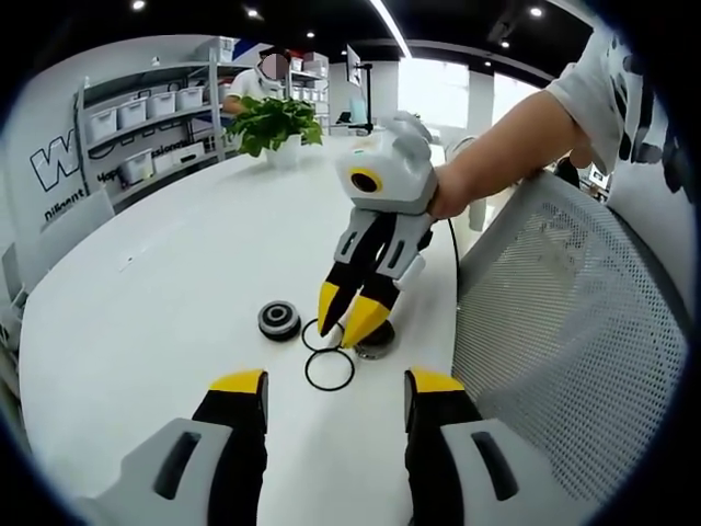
(1) Please tell me the depth of the point at x=386, y=263 as seen from the camera. I need it in m.
Solution: 0.189 m
(2) Please tell me the depth of the point at x=251, y=127 as seen from the camera. I need it in m.
Solution: 0.659 m
(3) Please tell me the depth of the point at x=380, y=111 as seen from the camera. I need it in m.
Solution: 4.402 m
(4) Please tell me the depth of the point at x=423, y=103 as seen from the camera. I need it in m.
Solution: 4.021 m
(5) Please tell me the depth of the point at x=509, y=344 as seen from the camera. I need it in m.
Solution: 0.182 m
(6) Please tell me the depth of the point at x=245, y=273 as seen from the camera. I need it in m.
Solution: 0.305 m
(7) How far is the point at x=400, y=130 from me, looking through this camera in m?
Solution: 0.153 m
